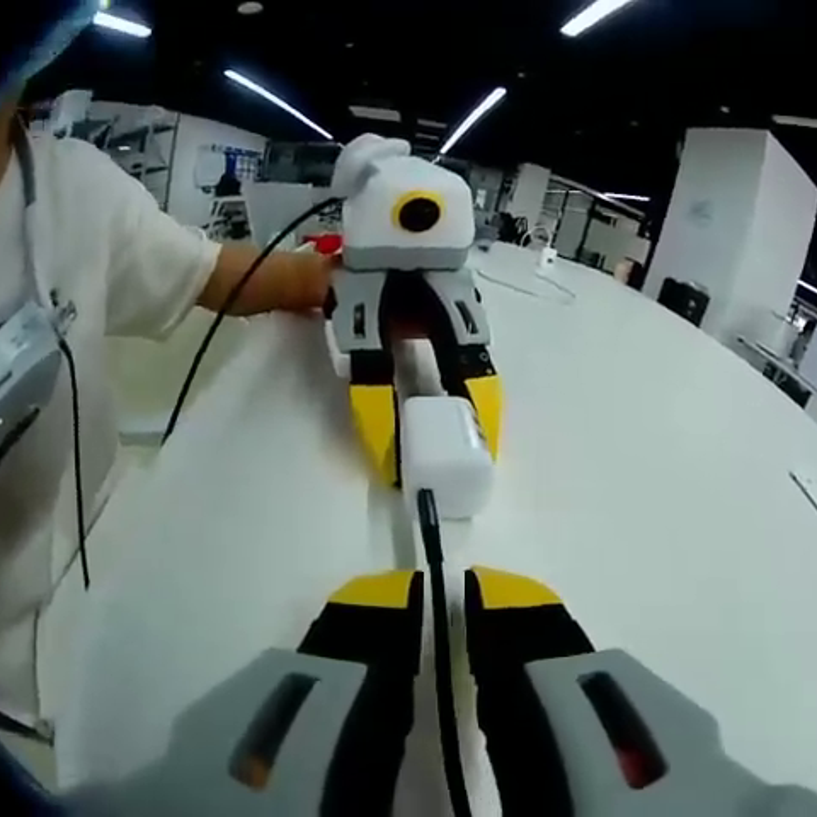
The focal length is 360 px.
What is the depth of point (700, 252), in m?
2.192
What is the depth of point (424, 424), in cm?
15.5
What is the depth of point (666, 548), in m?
0.163
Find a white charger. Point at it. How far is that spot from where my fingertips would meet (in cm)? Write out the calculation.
Where the fingertips would meet: at (472, 561), depth: about 12.8 cm
White charger: at (445, 450), depth: about 14.4 cm
Forward = object depth - fingertip depth = 14.4 - 12.8 = 1.6 cm
Right of the fingertips: about -1.0 cm
Down from the fingertips: about -4.1 cm
Total distance = sqrt(forward^2 + right^2 + down^2) = sqrt(1.6^2 + (-1.0)^2 + (-4.1)^2) = 4.5 cm
